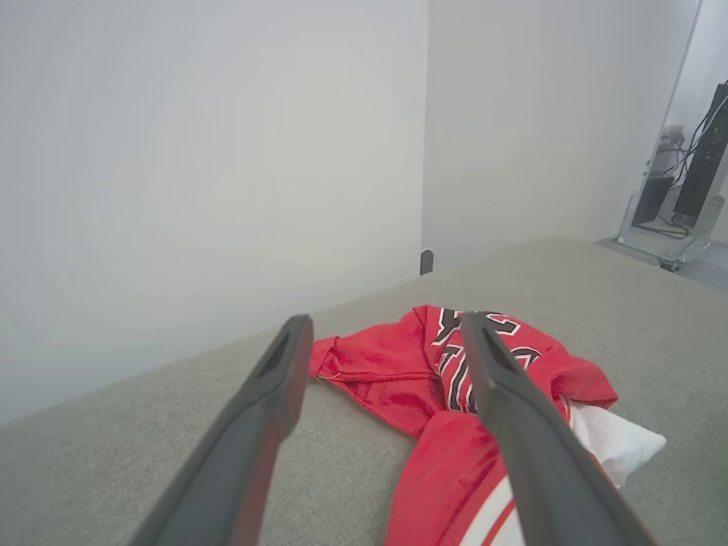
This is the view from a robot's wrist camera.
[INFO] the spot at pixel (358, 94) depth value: 56.1 centimeters
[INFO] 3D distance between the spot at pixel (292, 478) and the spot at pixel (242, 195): 39.5 centimeters
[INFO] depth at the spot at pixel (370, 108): 58.0 centimeters
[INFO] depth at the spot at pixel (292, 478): 27.6 centimeters
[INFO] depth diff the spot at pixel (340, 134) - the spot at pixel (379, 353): 20.8 centimeters
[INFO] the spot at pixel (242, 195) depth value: 54.8 centimeters
